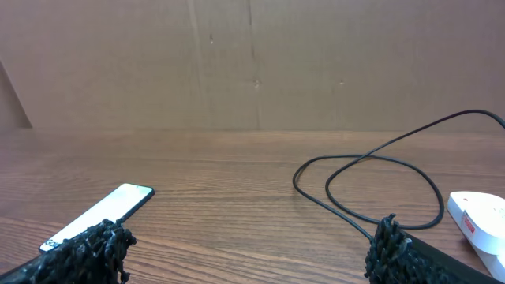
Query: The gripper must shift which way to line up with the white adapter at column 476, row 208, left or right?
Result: From the hand's current position, the white adapter at column 476, row 208 is to the right.
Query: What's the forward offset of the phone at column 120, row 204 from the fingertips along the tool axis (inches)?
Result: The axial distance from the jaws to the phone at column 120, row 204 is 10.3 inches.
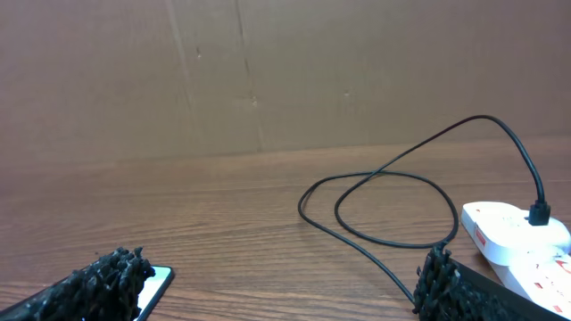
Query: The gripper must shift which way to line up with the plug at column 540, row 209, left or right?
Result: From the hand's current position, the plug at column 540, row 209 is to the right.
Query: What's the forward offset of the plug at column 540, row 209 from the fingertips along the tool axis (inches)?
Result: The axial distance from the jaws to the plug at column 540, row 209 is 5.8 inches.
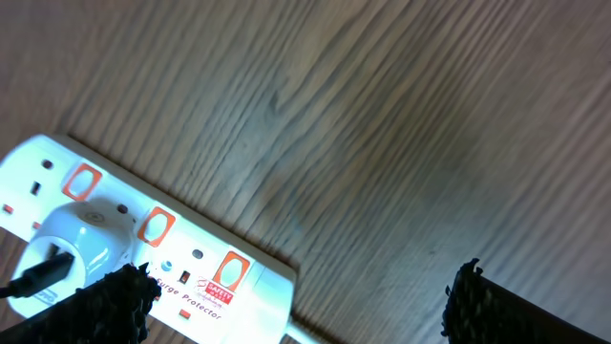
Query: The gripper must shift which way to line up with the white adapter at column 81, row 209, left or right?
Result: From the hand's current position, the white adapter at column 81, row 209 is to the left.
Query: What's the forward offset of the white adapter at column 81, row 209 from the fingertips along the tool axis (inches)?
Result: The axial distance from the jaws to the white adapter at column 81, row 209 is 2.8 inches.
